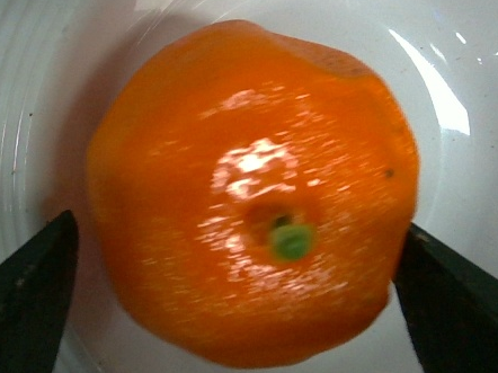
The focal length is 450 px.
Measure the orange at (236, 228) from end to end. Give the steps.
Real size ≈ 6.5 cm
Edges: (197, 354), (296, 40)
Size in the image = √((296 − 197)² + (354 − 40)²) = 329 px
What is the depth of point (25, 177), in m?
0.102
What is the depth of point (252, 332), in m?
0.083
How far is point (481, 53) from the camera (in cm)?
14.6
